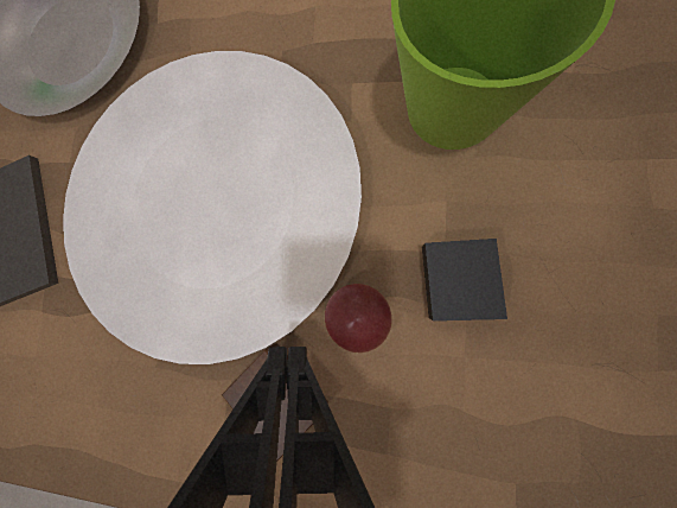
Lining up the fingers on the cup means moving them 11.1cm to the right and 13.6cm up.
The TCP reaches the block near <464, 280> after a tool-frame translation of 9.3cm to the right, 0.4cm up and 5.8cm forward.
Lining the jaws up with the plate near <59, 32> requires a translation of 20.5cm to the left and 15.4cm up.
